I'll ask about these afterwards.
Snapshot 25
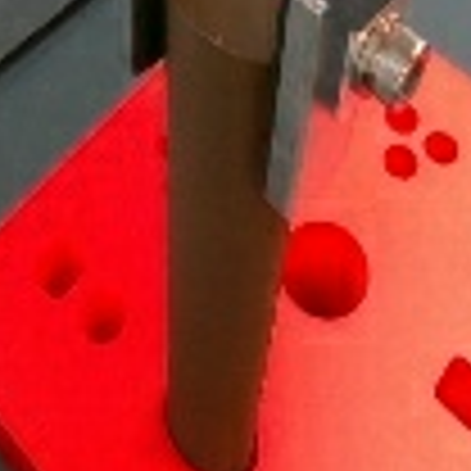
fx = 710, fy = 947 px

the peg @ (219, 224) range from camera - 16.0 cm.
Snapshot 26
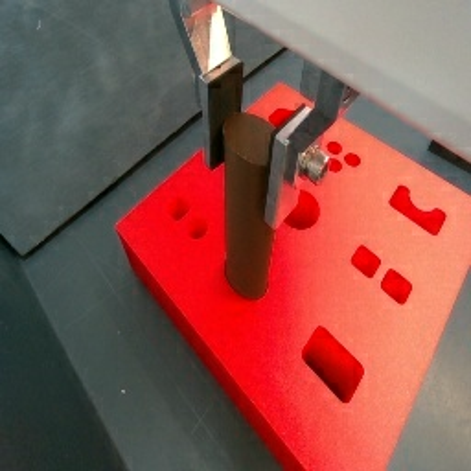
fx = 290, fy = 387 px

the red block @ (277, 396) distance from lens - 18.0 cm.
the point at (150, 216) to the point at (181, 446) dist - 14.0 cm.
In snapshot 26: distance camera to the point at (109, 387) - 23.6 cm.
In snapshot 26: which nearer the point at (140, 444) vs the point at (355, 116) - The point at (140, 444).
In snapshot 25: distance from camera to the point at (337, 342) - 27.1 cm.
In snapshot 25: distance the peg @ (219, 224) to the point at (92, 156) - 15.8 cm.
